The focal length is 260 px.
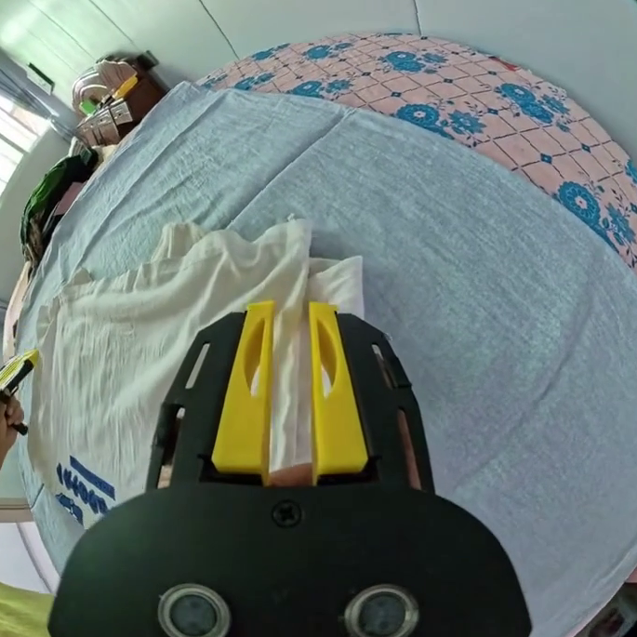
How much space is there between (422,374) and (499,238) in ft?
0.429

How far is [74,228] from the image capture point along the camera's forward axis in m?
0.466

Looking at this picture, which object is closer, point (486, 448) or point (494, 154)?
point (486, 448)

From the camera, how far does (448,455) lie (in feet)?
0.506

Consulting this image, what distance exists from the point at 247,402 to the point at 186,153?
1.544 feet

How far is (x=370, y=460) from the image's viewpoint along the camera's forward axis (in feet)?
0.205

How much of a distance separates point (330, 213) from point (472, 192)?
136mm

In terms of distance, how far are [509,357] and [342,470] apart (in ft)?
0.542

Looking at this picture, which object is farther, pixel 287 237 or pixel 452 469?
pixel 287 237

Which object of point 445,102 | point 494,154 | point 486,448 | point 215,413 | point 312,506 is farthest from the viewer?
point 445,102

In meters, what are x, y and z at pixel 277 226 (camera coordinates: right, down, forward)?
(-0.038, -0.088, 0.237)

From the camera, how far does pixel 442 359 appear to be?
0.175 meters

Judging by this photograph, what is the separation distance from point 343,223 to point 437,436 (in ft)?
0.624

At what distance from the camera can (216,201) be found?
29.0 centimetres

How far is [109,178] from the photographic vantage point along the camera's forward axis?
0.464 m

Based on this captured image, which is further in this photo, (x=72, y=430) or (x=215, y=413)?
(x=72, y=430)

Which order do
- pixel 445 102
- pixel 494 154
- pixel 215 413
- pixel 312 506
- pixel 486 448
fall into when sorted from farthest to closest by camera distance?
pixel 445 102
pixel 494 154
pixel 486 448
pixel 215 413
pixel 312 506

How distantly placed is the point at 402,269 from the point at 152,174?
47.6 cm

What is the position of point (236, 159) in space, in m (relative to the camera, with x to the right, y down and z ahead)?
(-0.108, -0.218, 0.307)

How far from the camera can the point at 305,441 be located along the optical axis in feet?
0.577

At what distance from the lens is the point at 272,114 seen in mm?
320

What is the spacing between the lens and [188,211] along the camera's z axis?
0.305 m

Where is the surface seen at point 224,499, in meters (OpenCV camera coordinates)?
(-0.019, 0.039, 0.045)
